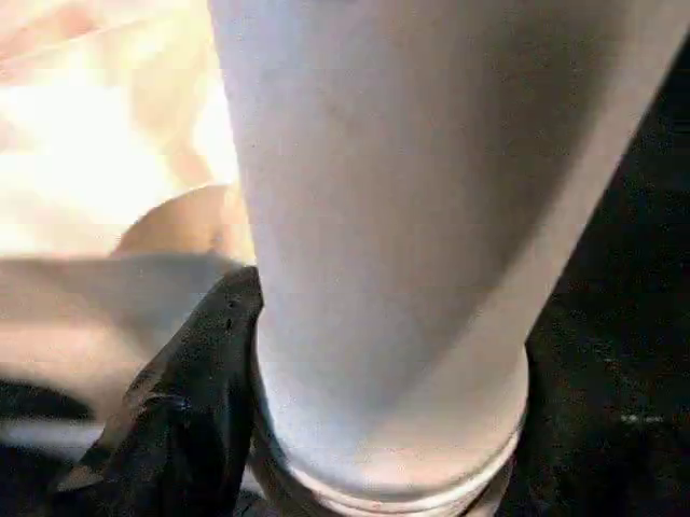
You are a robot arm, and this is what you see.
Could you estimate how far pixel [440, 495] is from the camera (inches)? 3.1 inches.
